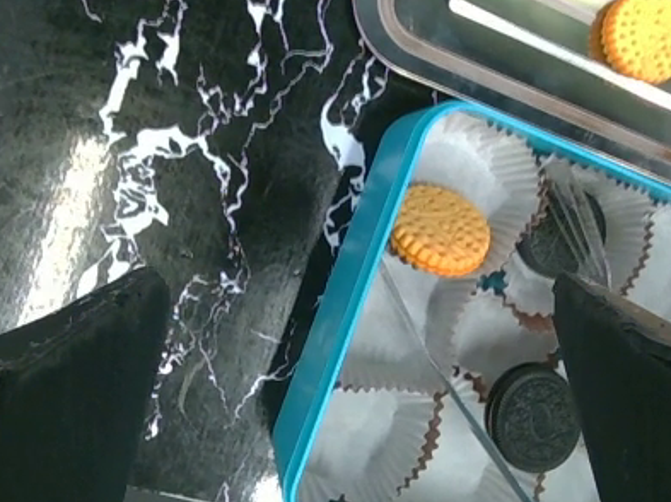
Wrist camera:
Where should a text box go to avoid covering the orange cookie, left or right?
left
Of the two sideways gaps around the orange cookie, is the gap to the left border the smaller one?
no
